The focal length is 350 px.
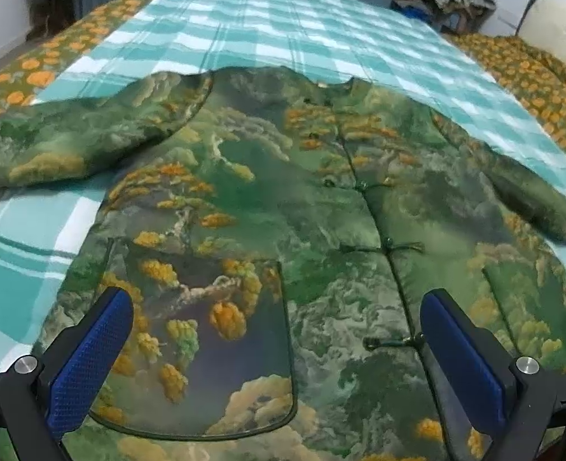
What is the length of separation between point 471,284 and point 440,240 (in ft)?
0.191

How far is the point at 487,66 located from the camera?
1.137m

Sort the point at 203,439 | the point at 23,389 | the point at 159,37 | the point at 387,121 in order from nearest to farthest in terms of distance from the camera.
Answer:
the point at 23,389
the point at 203,439
the point at 387,121
the point at 159,37

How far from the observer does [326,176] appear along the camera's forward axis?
1.249ft

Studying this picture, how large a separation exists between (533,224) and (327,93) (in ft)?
1.303

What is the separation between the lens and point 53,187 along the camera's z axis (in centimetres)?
30.8

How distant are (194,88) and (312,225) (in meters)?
0.272

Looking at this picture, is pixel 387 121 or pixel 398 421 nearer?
pixel 398 421

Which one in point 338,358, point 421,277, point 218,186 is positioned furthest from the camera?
point 218,186

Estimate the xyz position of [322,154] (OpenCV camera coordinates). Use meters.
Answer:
(0.048, -0.092, 0.414)

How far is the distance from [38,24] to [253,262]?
2663 mm

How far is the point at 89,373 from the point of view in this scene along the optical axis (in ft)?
0.252

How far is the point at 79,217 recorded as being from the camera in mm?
295

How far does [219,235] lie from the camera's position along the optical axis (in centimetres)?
29.0

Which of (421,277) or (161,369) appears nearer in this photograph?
(161,369)

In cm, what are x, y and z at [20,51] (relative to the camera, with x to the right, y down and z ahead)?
(-175.3, -112.1, 156.7)

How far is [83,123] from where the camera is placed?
34.1 cm

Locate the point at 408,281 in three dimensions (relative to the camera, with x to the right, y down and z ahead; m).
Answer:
(0.107, 0.045, 0.281)

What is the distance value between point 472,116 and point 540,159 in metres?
0.209

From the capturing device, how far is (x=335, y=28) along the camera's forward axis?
0.952 metres

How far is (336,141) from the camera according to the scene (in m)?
0.444

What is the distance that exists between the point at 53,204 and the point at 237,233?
0.195 m

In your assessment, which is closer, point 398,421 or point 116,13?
point 398,421
